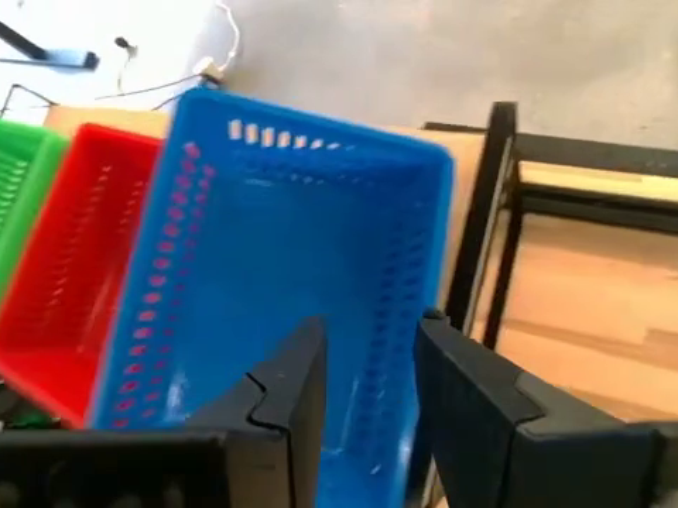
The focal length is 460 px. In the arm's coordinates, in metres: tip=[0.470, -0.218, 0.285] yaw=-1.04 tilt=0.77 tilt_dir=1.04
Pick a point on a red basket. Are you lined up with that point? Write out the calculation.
Red basket: at (58, 305)
Where the gripper would land if lowered vertically: (503, 376)
Error right in the picture ≈ -0.247 m
Error up in the picture ≈ 0.039 m
Picture right, in the arm's axes = (cos(yaw), sin(yaw)) = (cos(-1.04), sin(-1.04)) = (0.506, -0.862)
Picture up, in the arm's axes = (-sin(yaw), cos(yaw)) = (0.862, 0.506)
Move = error right × picture right + error up × picture up = -0.247 × (0.506, -0.862) + 0.039 × (0.862, 0.506) = (-0.091, 0.233) m
New position = tip + move = (0.470, -0.218) + (-0.091, 0.233) = (0.379, 0.015) m
Distance to move = √((-0.091)² + 0.233²) = 0.250 m
Lined up (within 0.02 m)? 0.250 ≥ 0.02, so no
